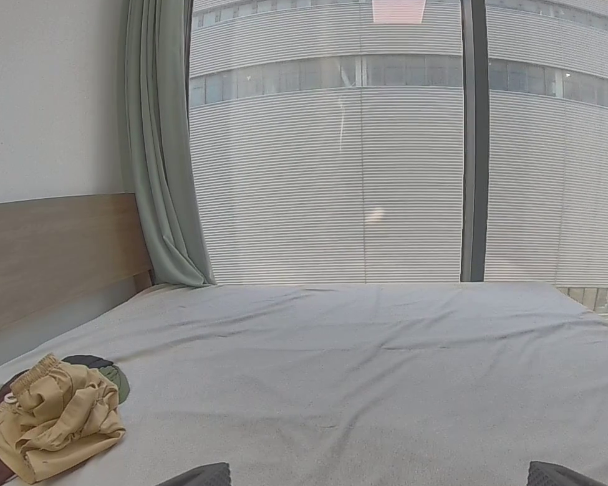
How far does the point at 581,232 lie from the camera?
119.1 cm

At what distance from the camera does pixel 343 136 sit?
5.049ft

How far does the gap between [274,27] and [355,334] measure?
155.1cm

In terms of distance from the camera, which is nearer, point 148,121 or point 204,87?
point 148,121

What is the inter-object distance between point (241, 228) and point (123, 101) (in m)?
0.89

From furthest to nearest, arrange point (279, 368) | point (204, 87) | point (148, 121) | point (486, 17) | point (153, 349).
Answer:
point (204, 87) → point (148, 121) → point (486, 17) → point (153, 349) → point (279, 368)

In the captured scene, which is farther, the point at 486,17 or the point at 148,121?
the point at 148,121

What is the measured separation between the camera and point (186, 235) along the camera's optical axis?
1.57m

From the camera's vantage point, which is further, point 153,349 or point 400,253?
point 400,253

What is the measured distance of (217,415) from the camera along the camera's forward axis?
546 mm

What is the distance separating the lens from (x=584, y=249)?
1.19 metres

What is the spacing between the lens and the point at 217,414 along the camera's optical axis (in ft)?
1.82

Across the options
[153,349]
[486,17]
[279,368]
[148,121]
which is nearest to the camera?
[279,368]

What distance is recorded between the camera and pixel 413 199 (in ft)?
4.89

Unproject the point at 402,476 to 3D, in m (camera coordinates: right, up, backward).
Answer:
(0.121, -0.311, -0.347)

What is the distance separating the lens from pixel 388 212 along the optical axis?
1524mm

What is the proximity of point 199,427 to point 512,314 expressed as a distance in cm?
94.7

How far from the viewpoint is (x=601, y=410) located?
1.186 ft

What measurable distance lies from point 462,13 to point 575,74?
617 millimetres

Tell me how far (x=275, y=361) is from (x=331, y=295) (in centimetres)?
55.6

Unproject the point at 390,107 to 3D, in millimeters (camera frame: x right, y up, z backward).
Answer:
(384, 654, -1473)

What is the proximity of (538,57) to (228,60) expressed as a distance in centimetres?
149.9

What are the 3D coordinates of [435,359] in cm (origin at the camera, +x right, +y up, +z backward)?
(29.7, -26.3, -66.3)
